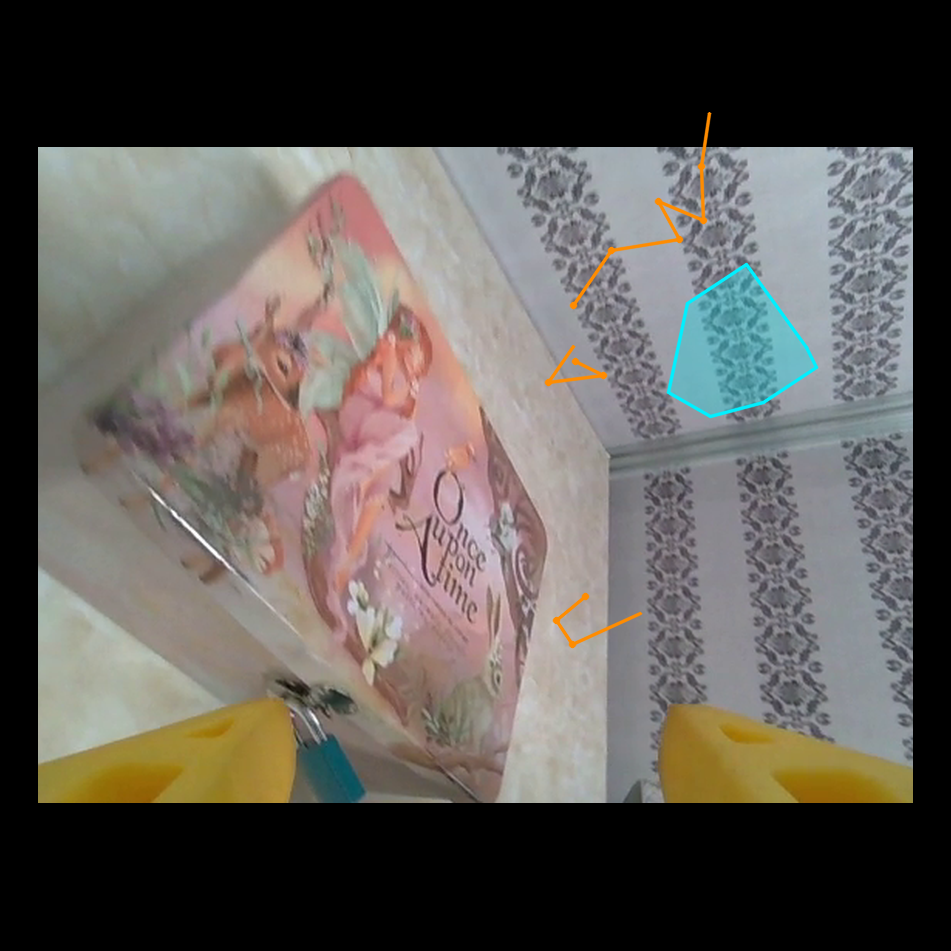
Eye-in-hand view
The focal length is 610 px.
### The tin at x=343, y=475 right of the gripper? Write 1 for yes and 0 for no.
0

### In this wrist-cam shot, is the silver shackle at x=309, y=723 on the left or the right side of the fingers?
Left.

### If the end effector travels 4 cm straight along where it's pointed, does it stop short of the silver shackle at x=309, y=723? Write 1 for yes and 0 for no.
1

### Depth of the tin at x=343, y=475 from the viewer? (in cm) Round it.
22 cm.

